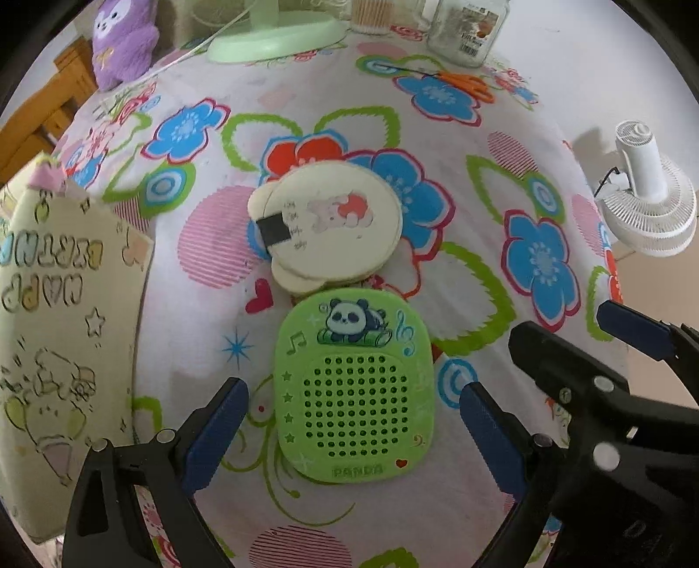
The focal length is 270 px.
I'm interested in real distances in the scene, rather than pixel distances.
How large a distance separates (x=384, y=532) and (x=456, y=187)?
8.21 inches

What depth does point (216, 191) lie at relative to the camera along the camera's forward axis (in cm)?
13.8

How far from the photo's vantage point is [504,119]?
0.182 metres

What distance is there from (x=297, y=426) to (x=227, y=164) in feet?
0.519

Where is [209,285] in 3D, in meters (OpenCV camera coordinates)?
(-0.074, -0.010, 0.125)

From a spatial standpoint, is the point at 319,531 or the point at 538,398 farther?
the point at 538,398

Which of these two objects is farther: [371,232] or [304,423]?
[371,232]

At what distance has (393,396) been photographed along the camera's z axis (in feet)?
0.371

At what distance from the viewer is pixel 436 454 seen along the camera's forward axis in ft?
0.381

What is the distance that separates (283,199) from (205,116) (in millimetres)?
129

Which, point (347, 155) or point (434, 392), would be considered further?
point (347, 155)

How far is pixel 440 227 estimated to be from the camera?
14.3 centimetres

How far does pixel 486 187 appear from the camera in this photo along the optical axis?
0.509 ft

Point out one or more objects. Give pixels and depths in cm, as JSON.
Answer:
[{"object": "green panda case", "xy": [355, 391], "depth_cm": 11.3}, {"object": "cream round case", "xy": [326, 227], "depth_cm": 12.8}]

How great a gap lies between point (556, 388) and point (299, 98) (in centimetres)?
23.7

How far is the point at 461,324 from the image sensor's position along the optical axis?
5.19 inches

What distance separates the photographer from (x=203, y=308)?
122mm

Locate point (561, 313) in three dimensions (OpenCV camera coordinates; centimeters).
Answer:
(14.0, 0.6, 14.0)
